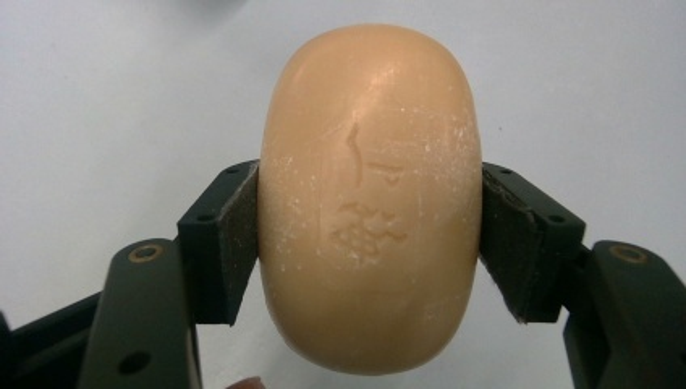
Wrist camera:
> Can you tell how far the point at [355, 51] is from the camera (centimetres)?
8.0 cm.
> Using depth, how far is the point at [123, 200] from the point at [398, 230] (centimetres)?
17.3 cm.
> Point to the soap bar, then give the depth in centimetres.
[368, 195], 7.3 cm
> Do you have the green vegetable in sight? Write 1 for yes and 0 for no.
0
